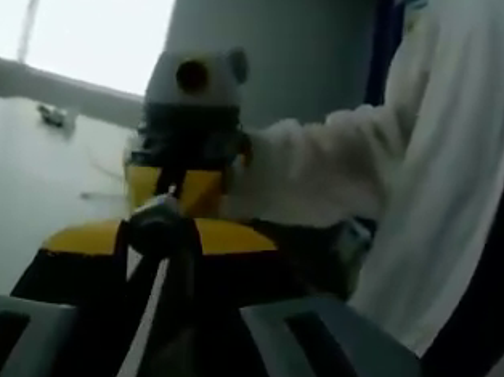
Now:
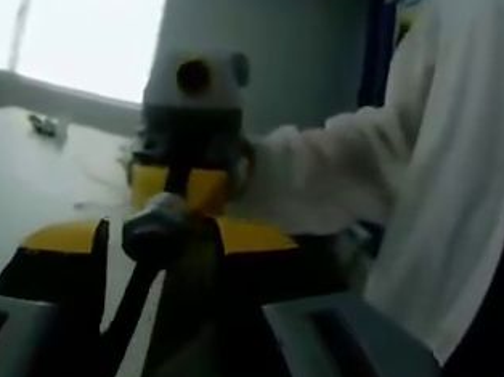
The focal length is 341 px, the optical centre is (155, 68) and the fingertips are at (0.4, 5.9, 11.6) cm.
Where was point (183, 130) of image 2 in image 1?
[181, 128]
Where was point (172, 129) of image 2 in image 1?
[171, 126]
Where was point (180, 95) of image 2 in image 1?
[179, 93]
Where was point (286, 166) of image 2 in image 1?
[285, 159]
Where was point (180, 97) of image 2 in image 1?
[179, 95]
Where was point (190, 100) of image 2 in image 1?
[189, 98]
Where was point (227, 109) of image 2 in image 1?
[224, 107]
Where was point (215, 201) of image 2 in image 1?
[209, 199]
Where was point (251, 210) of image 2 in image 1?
[246, 204]
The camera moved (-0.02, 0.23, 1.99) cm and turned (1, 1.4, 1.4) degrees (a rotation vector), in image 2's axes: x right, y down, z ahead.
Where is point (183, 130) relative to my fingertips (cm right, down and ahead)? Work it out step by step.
In image 1: (181, 128)
Lens distortion: small
Corrected for the turn = (181, 128) rotated by (-1, -1.4, -1.4) degrees = (174, 133)
Shift in x = 174 - 183 = -9 px, too small to triangulate
Depth by eye ~ 26.0 cm
Right of the camera = (x - centre x) * depth / focal length = (183 - 155) * 26.0 / 341 = 2.1 cm
Down from the camera = (y - centre y) * depth / focal length = (130 - 68) * 26.0 / 341 = 4.7 cm
Offset = (right, down, depth) - fingertips = (2.1, 4.7, 26.0) - (0.4, 5.9, 11.6) = (1.7, -1.2, 14.4) cm
Is that point where the fingertips would close? no
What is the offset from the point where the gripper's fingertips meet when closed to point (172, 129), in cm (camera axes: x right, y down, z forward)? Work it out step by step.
In image 1: (171, 126)
Lens distortion: small
Corrected for the turn = (171, 126) rotated by (-1, -1.4, -1.4) degrees = (164, 132)
Shift in x = 164 - 172 = -8 px, too small to triangulate
Depth by eye ~ 26.1 cm
Right of the camera = (x - centre x) * depth / focal length = (172 - 155) * 26.1 / 341 = 1.3 cm
Down from the camera = (y - centre y) * depth / focal length = (129 - 68) * 26.1 / 341 = 4.7 cm
Offset = (right, down, depth) - fingertips = (1.3, 4.7, 26.1) - (0.4, 5.9, 11.6) = (0.9, -1.2, 14.5) cm
Is that point where the fingertips would close? no
